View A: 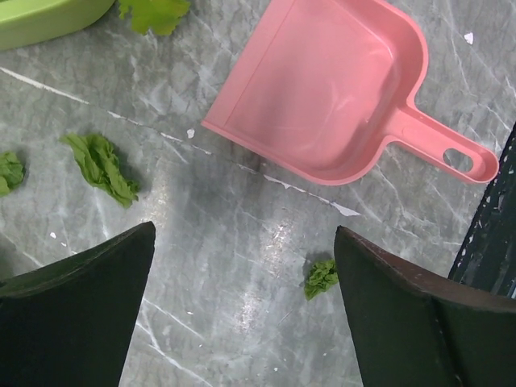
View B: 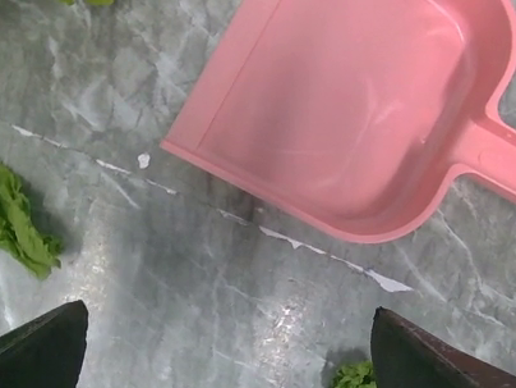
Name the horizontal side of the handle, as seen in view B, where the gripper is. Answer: left
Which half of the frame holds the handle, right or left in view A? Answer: right
